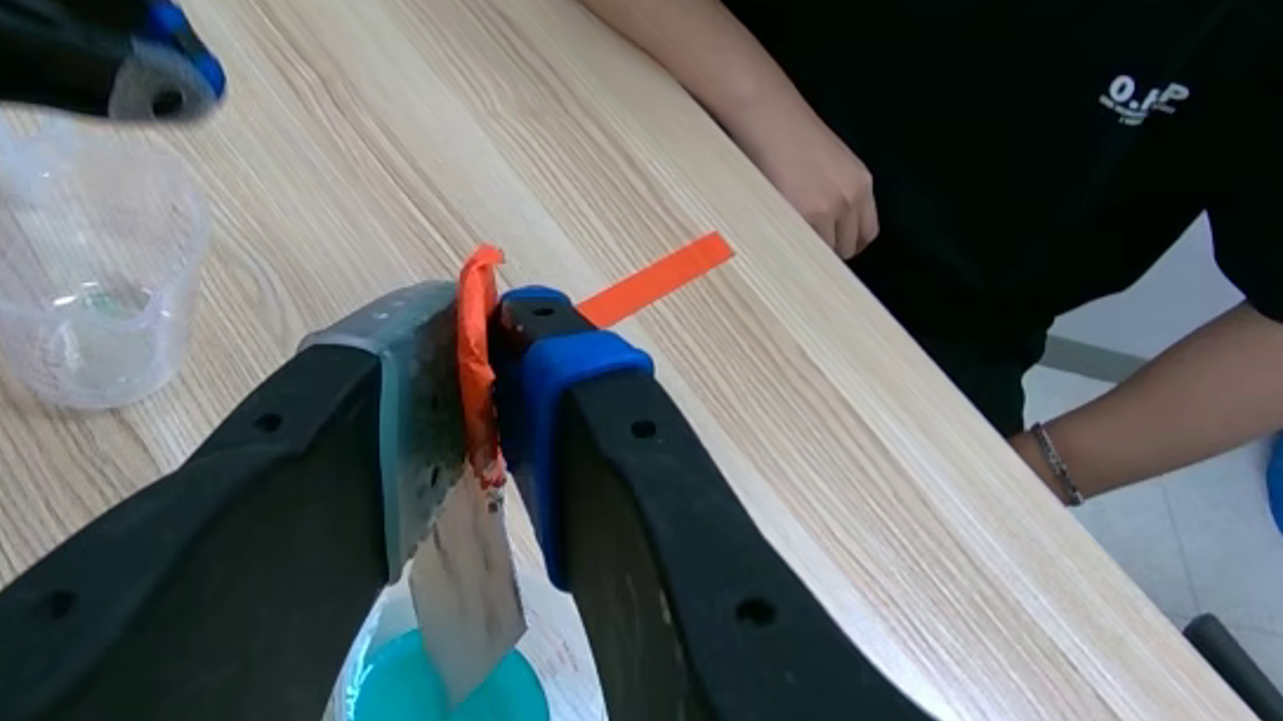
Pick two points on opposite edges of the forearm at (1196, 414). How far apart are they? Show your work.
Real size ≈ 7.2 cm
Edge pixels: (1163, 353), (1217, 453)
Size in pixels = √((1217 - 1163)² + (453 - 353)²) = 114 px
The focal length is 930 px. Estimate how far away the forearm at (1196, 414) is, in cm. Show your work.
Distance = focal length · real size / size in pixels = 930 · 7.2 / 114 = 58.7 cm
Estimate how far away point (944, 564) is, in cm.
49.1
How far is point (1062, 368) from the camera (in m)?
1.493
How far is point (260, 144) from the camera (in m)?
0.507
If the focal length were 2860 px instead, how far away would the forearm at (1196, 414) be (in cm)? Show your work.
Distance = focal length · real size / size in pixels = 2860 · 7.2 / 114 = 180.6 cm
